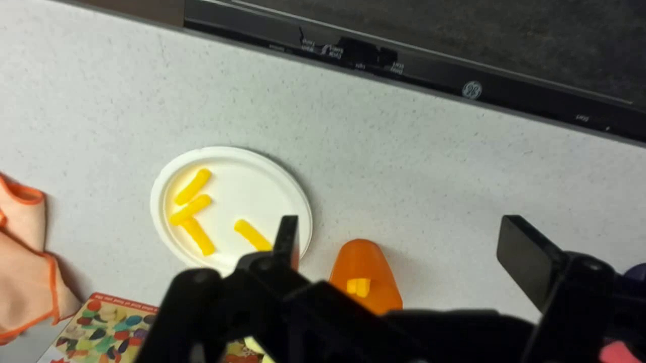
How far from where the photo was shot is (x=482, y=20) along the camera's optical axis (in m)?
1.145

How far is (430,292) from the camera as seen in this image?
0.467 meters

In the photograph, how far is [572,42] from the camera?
115.5 centimetres

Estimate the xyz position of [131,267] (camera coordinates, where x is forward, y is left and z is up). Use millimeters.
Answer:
(477, 247, -110)

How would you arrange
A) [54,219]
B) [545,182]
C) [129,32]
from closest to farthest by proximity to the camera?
1. [129,32]
2. [545,182]
3. [54,219]

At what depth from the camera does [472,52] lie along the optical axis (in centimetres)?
118.8

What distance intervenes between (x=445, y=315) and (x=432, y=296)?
0.403m

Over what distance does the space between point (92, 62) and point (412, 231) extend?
37.3 cm

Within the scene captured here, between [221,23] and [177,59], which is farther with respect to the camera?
[221,23]

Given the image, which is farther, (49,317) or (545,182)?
(49,317)

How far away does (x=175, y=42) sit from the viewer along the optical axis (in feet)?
1.128

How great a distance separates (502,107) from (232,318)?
13.84 inches

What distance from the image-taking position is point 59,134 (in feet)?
1.301

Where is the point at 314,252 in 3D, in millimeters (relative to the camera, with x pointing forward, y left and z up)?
(447, 12, -85)

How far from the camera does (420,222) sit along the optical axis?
41.7 cm

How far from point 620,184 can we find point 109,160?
54.2 centimetres

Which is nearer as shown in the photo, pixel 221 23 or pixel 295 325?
pixel 295 325

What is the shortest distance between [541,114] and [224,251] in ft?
1.299

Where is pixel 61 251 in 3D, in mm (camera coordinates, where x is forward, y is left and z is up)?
(475, 337, -89)

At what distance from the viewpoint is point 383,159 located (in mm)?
383

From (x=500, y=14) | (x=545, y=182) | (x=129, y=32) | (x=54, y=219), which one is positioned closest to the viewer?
(x=129, y=32)

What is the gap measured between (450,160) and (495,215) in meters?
0.088

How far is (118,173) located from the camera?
1.358ft
